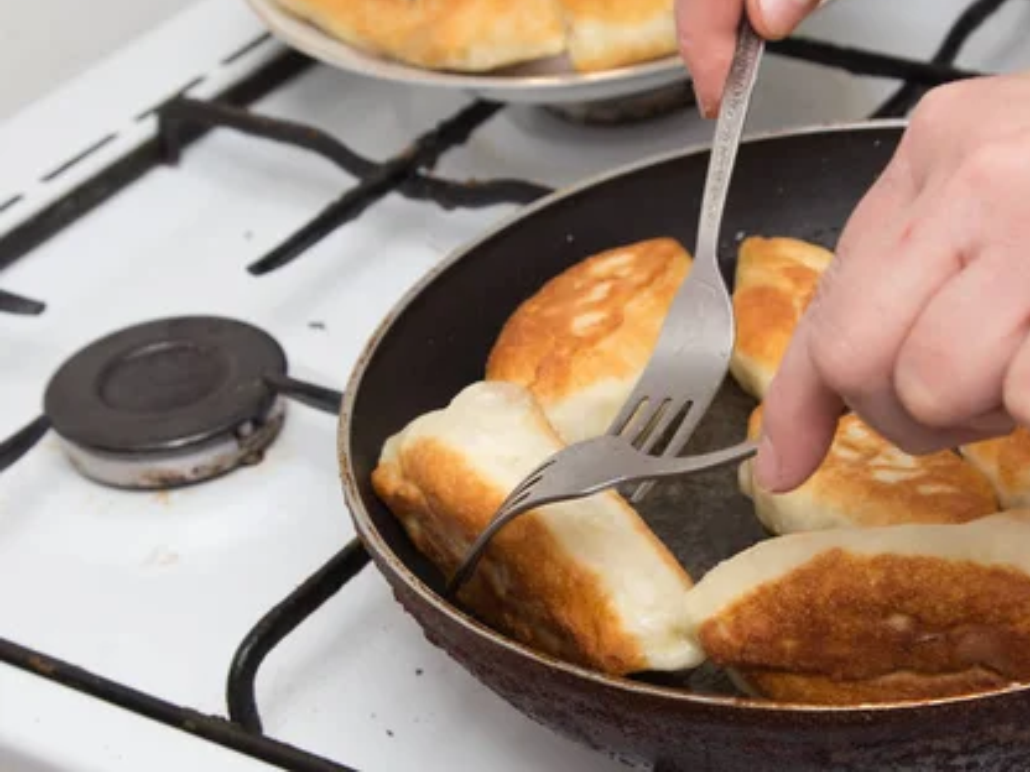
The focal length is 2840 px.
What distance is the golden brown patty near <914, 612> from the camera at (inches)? approximately 26.1 inches
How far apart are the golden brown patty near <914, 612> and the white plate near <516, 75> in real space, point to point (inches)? approximately 11.7 inches
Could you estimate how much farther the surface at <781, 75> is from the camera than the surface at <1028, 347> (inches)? approximately 16.1 inches
